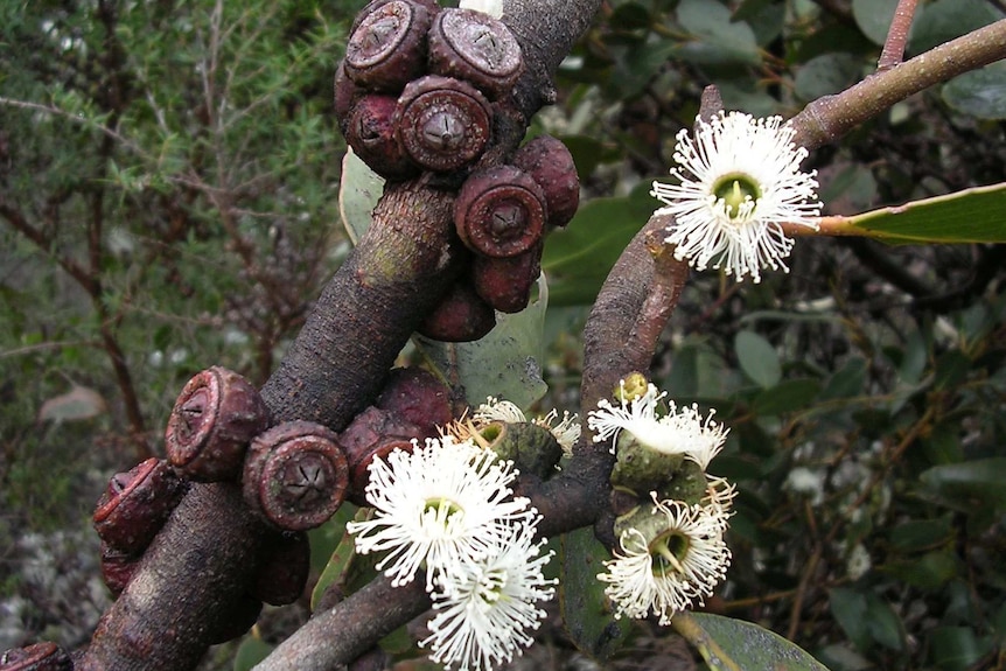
Operator: Check the length of the dark red gumnut at (214, 425).
1. 15 mm
2. 30 mm
Robot: 1
Operator: Measured side to side, is the white flower at (438, 508) larger than 10 mm?
1. No
2. Yes
Robot: 2
Operator: Compute the depth of the white flower at (438, 508) in camera coordinates.
1. 211 mm
2. 59 mm
3. 112 mm
Robot: 1
Operator: Who is nearer to the camera, the pale green leaf at (497, 357) or the dark red gumnut at (214, 425)?
1. the pale green leaf
2. the dark red gumnut
Robot: 2
